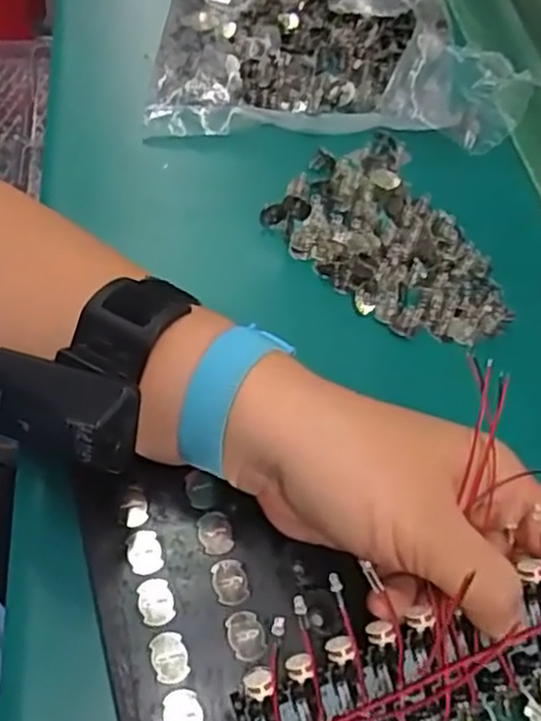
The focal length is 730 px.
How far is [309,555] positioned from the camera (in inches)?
12.18

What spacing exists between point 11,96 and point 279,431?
2.603 ft

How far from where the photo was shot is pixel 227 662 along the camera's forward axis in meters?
0.29

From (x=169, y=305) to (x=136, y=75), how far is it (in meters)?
0.28

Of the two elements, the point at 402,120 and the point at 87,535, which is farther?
the point at 402,120

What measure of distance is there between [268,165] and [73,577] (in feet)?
0.90

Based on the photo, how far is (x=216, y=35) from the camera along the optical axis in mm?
485

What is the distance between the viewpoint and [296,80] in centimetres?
49.8

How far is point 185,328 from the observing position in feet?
0.95

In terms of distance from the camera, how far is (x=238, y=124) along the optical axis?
471mm

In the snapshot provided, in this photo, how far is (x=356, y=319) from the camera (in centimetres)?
40.7

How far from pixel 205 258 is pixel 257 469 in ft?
0.62

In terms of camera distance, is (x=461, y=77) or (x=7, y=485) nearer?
(x=461, y=77)

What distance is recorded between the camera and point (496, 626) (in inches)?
10.58

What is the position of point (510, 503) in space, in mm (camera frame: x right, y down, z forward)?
(85, 51, 281)

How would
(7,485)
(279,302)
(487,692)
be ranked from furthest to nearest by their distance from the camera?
(7,485), (279,302), (487,692)

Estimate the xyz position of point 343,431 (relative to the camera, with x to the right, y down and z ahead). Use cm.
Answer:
(2.5, 2.5, 27.0)

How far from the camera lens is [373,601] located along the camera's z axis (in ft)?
0.89

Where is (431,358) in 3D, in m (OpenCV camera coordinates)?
(0.083, -0.002, 0.398)

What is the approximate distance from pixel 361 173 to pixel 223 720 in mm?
317

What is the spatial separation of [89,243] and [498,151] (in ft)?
0.88

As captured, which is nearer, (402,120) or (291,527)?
(291,527)

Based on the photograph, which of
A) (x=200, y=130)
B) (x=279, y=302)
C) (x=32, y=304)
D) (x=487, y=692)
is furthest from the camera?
(x=200, y=130)
